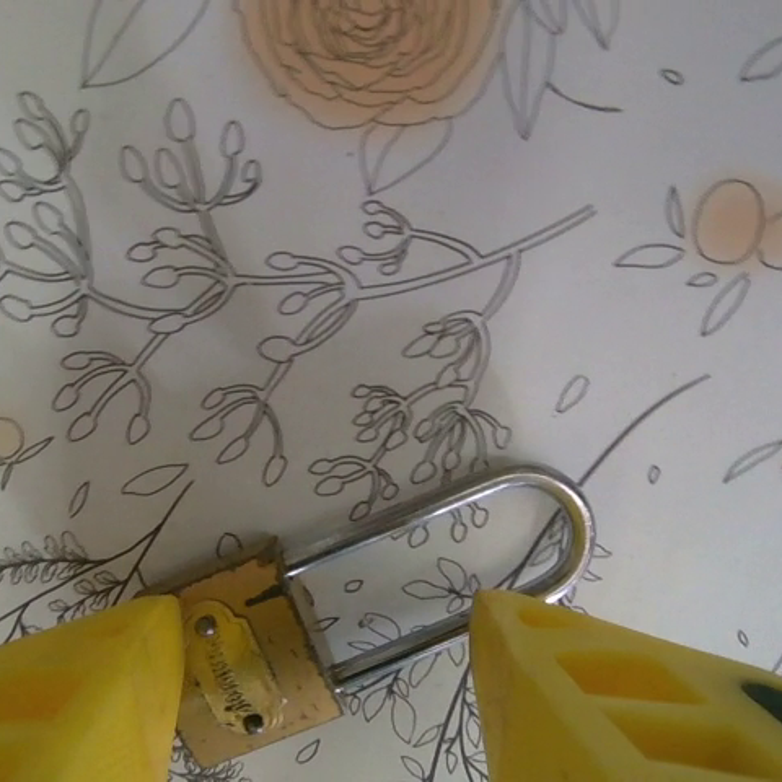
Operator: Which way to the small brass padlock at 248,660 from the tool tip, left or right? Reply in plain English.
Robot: To reach the small brass padlock at 248,660, the hand has to go left.
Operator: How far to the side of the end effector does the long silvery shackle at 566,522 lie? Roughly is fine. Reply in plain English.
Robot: Centering the tool tip on the long silvery shackle at 566,522 calls for a sideways translation of 4 centimetres right.
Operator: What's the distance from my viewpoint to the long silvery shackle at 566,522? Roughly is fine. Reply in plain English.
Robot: The long silvery shackle at 566,522 has a depth from the camera of 11 centimetres.
